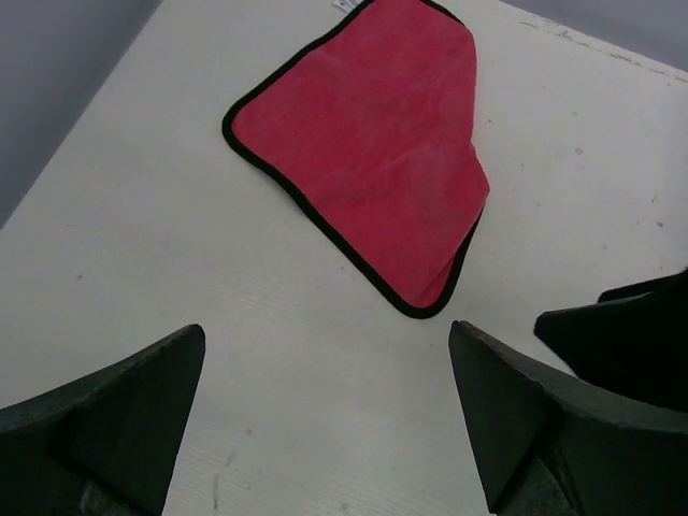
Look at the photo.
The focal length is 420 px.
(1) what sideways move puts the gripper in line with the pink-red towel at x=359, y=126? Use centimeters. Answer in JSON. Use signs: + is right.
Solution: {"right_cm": 1.9}
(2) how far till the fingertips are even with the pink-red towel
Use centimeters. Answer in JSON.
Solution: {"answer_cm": 29.4}
